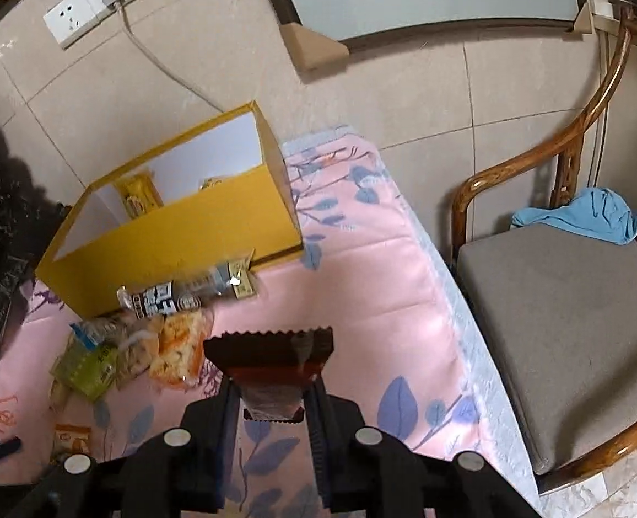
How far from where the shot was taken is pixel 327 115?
0.587 meters

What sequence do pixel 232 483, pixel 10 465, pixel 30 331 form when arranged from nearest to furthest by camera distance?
pixel 232 483, pixel 10 465, pixel 30 331

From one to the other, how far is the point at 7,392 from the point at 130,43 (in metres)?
0.620

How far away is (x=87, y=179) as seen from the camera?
1.836ft

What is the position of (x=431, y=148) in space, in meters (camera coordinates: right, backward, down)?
(0.242, -0.667, -0.234)

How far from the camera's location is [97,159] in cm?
54.0

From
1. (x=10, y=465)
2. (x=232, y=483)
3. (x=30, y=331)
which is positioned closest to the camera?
(x=232, y=483)

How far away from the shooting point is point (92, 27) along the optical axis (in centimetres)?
37.4

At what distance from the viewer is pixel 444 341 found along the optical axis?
26.2 cm

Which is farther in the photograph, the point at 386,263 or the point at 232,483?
the point at 386,263

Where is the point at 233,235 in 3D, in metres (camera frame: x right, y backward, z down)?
(-0.086, -0.338, -0.025)

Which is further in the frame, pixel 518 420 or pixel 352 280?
pixel 518 420

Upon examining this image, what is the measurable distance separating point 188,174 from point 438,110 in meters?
0.492

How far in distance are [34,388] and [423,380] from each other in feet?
1.710

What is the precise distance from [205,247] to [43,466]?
13.66 inches

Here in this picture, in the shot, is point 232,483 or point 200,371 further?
point 200,371

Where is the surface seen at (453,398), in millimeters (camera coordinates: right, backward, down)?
(105, -225, 100)

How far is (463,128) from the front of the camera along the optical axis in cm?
64.3

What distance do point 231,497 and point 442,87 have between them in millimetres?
709

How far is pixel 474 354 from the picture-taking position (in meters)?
0.247

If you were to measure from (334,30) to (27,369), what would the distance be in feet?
2.433

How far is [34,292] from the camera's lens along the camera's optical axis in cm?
53.0

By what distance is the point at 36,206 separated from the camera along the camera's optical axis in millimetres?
489
